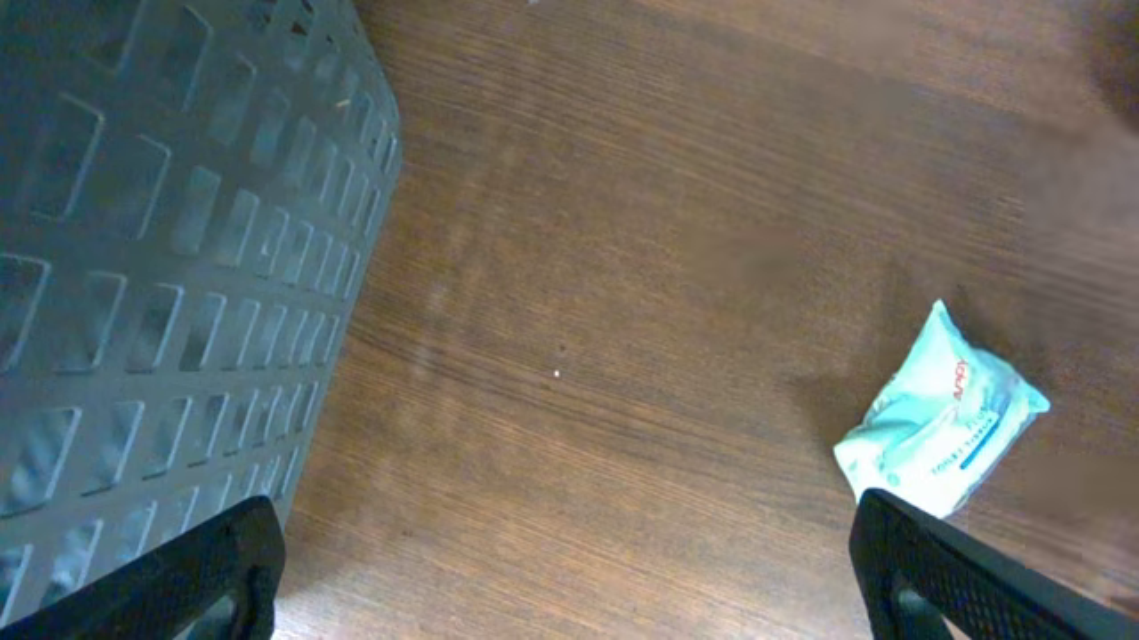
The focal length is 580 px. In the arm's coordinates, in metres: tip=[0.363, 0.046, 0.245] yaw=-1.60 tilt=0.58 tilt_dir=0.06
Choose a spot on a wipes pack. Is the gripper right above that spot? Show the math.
Wipes pack: pixel (942, 418)
Where the gripper would land: (593, 429)
Error right in the picture ≈ 0.188 m
Error up in the picture ≈ 0.010 m
Picture right, in the arm's axes = (cos(yaw), sin(yaw)) = (cos(-1.60), sin(-1.60)) = (-0.029, -1.000)
Picture up, in the arm's axes = (-sin(yaw), cos(yaw)) = (1.000, -0.029)
Move = error right × picture right + error up × picture up = 0.188 × (-0.029, -1.000) + 0.010 × (1.000, -0.029) = (0.005, -0.188) m
Target = tip + move = (0.363, 0.046) + (0.005, -0.188) = (0.368, -0.142) m
Length of the move = √(0.005² + (-0.188)²) = 0.188 m
Lined up (within 0.02 m)? 0.188 ≥ 0.02, so no
